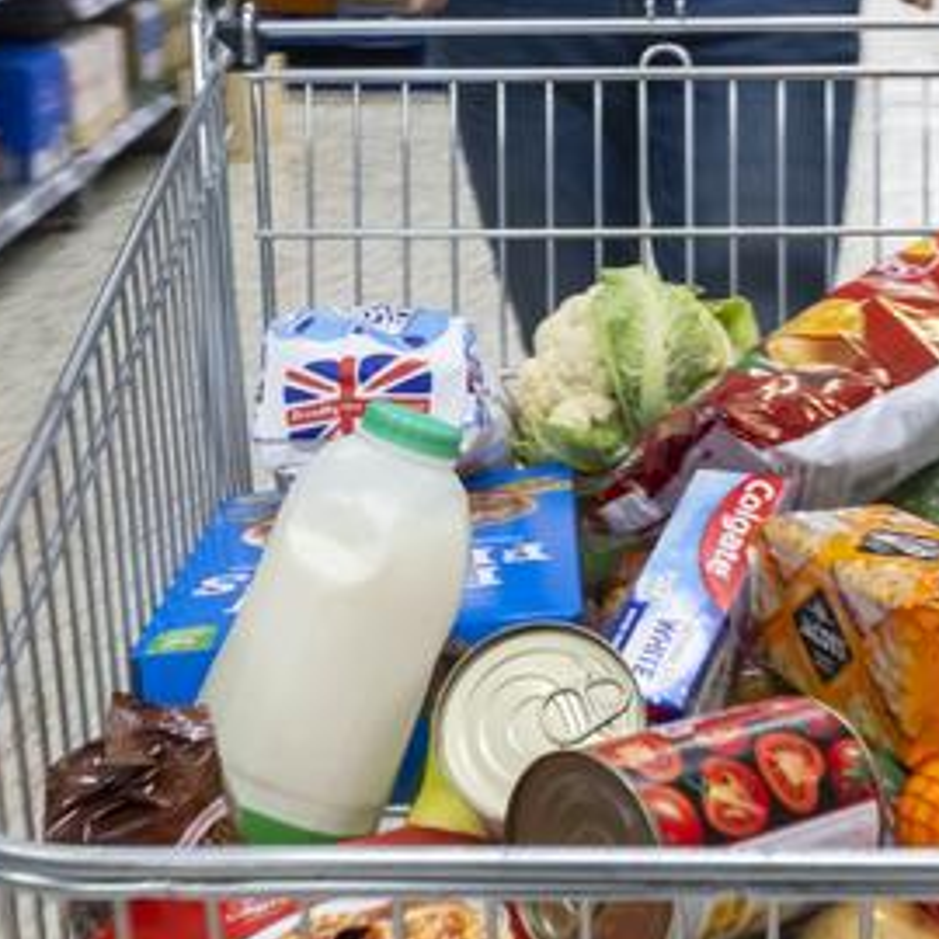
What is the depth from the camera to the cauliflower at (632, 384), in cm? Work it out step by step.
Edge pixels: (516, 449), (698, 291)
Physical span across the line of sight ≈ 17.7 cm
Span in the image = √((698 - 516)² + (449 - 291)²) = 241 px
Focal length ≈ 2180 px
Distance = focal length · physical span / span in the image = 2180 · 17.7 / 241 = 160.1 cm
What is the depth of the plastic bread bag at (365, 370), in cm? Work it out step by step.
Edge pixels: (252, 427), (507, 427)
Physical span across the line of sight ≈ 18.2 cm
Span in the image = 507 - 252 = 255 px
Distance = focal length · physical span / span in the image = 2180 · 18.2 / 255 = 155.6 cm
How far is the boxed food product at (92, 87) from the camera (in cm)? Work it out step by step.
Edge pixels: (89, 25), (103, 140)
Physical span across the line of sight ≈ 26.7 cm
Span in the image = √((103 - 89)² + (140 - 25)²) = 116 px
Distance = focal length · physical span / span in the image = 2180 · 26.7 / 116 = 501.8 cm
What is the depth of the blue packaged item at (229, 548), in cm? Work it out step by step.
Edge pixels: (131, 645), (580, 548)
Physical span across the line of sight ≈ 28.4 cm
Span in the image = √((580 - 131)² + (645 - 548)²) = 459 px
Distance = focal length · physical span / span in the image = 2180 · 28.4 / 459 = 134.9 cm
